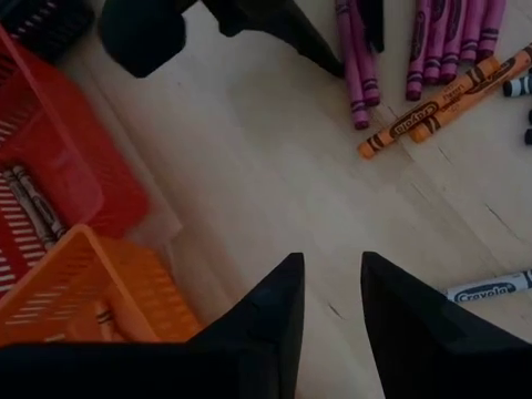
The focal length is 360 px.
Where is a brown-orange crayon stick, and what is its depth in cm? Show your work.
Position in the image: (480, 72)
Edges: (360, 154), (496, 61)
Size in pixels = sqrt((496 - 360)**2 + (154 - 61)**2) = 165 px
Physical size ~ 8.4 cm
Distance = focal length * physical size / size in pixels = 360 * 8.4 / 165 = 18.3 cm
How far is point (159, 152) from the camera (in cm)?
25.0
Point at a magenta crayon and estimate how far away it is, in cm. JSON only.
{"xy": [421, 23], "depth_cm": 20.1}
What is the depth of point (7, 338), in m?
0.22
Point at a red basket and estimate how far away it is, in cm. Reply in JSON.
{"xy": [20, 120], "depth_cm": 27.5}
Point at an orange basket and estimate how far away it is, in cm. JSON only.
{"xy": [131, 288], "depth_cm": 18.4}
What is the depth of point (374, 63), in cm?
21.0
